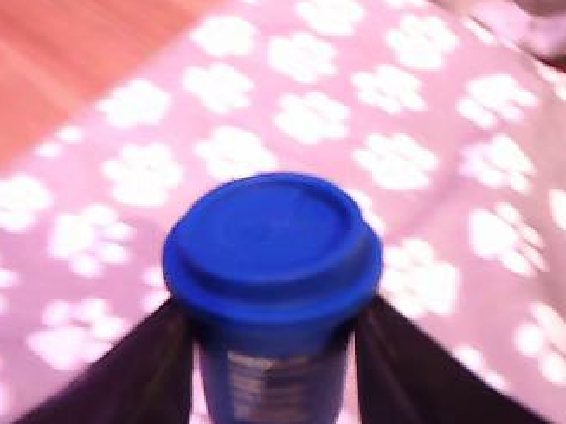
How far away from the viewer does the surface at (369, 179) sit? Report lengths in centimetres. 34.0 centimetres.
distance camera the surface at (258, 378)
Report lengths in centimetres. 11.8 centimetres.
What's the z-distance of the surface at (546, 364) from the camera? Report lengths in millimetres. 281 millimetres.
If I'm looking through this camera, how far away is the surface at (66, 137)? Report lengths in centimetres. 34.4 centimetres.
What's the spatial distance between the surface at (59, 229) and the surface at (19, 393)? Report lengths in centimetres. 7.0 centimetres.
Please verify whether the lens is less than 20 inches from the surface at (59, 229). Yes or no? Yes.
